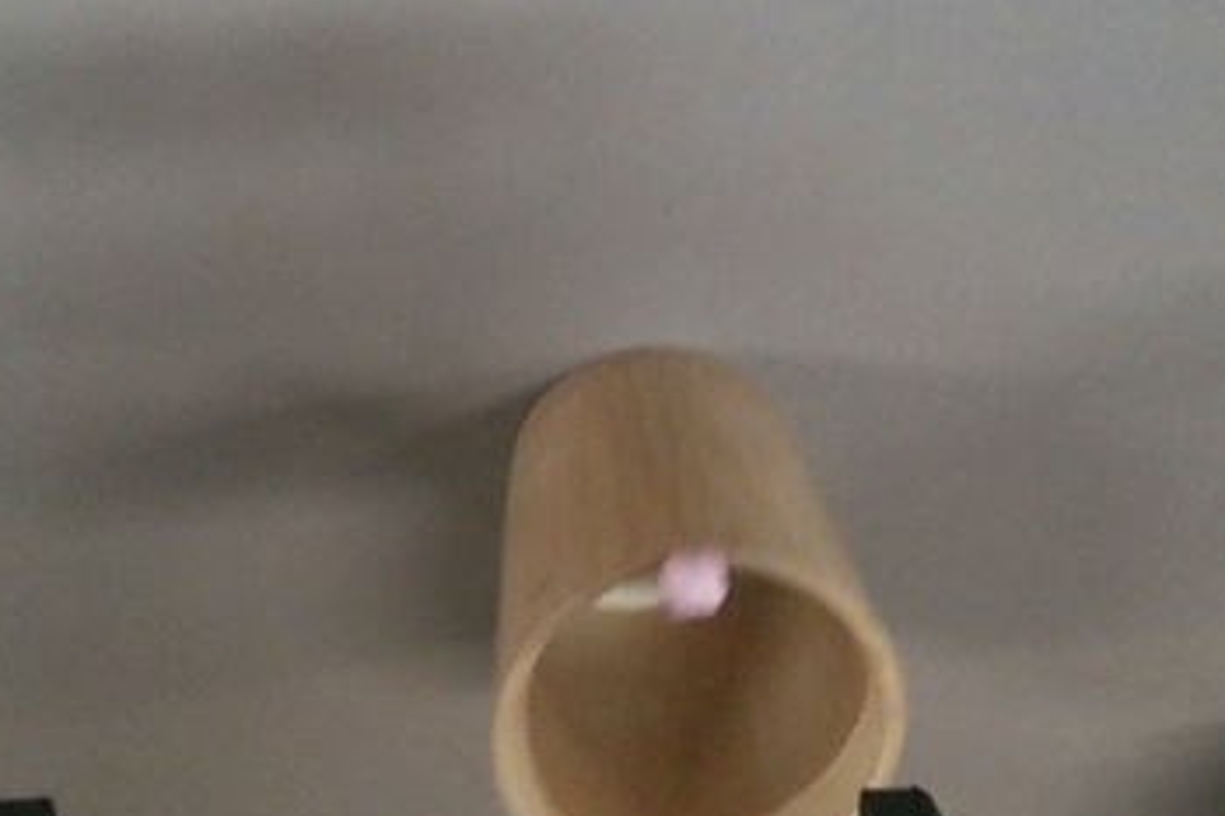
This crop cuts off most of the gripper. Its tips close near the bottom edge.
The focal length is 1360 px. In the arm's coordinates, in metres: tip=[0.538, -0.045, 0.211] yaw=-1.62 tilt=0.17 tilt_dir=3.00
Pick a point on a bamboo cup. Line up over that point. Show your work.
Bamboo cup: pixel (680, 765)
Spot straight below the gripper: (518, 306)
Error right in the picture ≈ 0.038 m
Error up in the picture ≈ -0.087 m
Picture right, in the arm's axes = (cos(yaw), sin(yaw)) = (cos(-1.62), sin(-1.62)) = (-0.049, -0.999)
Picture up, in the arm's axes = (-sin(yaw), cos(yaw)) = (0.999, -0.049)
Move = error right × picture right + error up × picture up = 0.038 × (-0.049, -0.999) + (-0.087) × (0.999, -0.049) = (-0.089, -0.034) m
Target = tip + move = (0.538, -0.045) + (-0.089, -0.034) = (0.449, -0.079) m
Length of the move = √((-0.089)² + (-0.034)²) = 0.095 m
Lined up already (within 0.02 m)? 0.095 ≥ 0.02, so no
